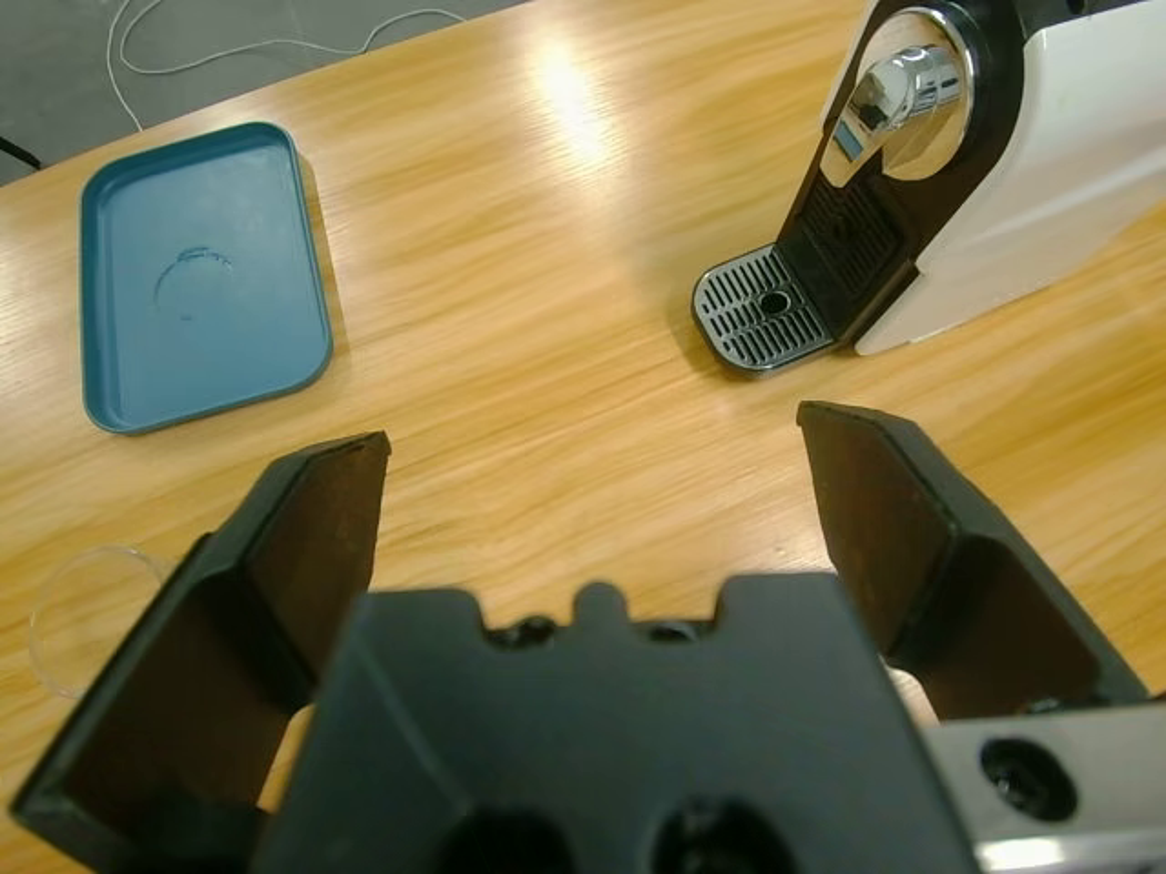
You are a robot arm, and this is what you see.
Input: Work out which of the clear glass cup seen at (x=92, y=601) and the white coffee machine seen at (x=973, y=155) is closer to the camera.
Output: The white coffee machine, by the look of it.
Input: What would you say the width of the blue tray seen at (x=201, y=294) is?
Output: roughly 169 millimetres
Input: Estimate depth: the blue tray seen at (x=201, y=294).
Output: Somewhere near 392 millimetres.
